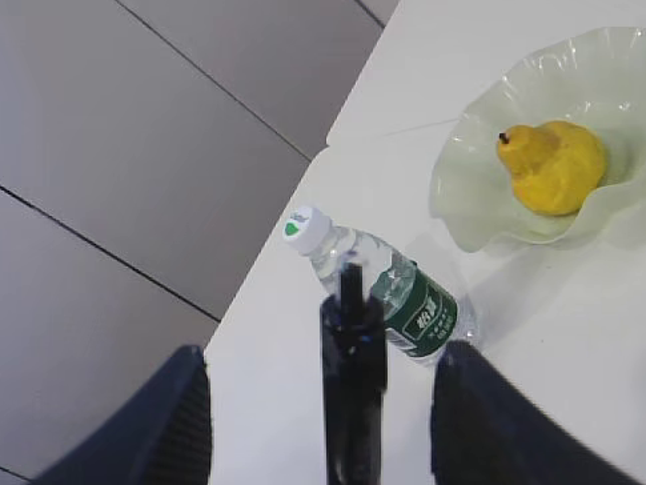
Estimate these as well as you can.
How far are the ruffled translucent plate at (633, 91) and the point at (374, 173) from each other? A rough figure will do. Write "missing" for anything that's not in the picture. 329mm
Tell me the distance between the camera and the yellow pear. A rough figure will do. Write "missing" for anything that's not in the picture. 491mm
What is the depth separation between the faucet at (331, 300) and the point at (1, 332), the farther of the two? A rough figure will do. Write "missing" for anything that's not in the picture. missing
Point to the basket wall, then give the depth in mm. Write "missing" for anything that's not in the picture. missing
